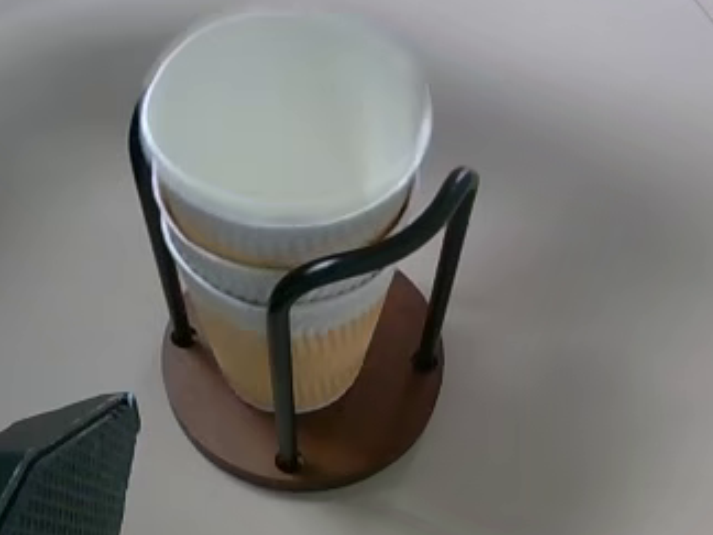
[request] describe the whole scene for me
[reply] A few ribbed white and tan cups are nested in a holder with bent black rods and a round brown base. It stands on a plain pale surface with soft shadows. A dark textured piece, likely part of the gripper, pokes in at the lower left.
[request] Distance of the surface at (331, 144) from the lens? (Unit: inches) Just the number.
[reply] 8.1
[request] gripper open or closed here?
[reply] Can't tell, since only one dark finger-like part shows at the lower left.
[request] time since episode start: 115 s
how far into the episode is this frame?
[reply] 115 s
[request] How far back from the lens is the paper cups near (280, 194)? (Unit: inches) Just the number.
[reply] 7.8
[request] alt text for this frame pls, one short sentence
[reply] A stack of ribbed cups sits in a black wire holder with a round brown base.
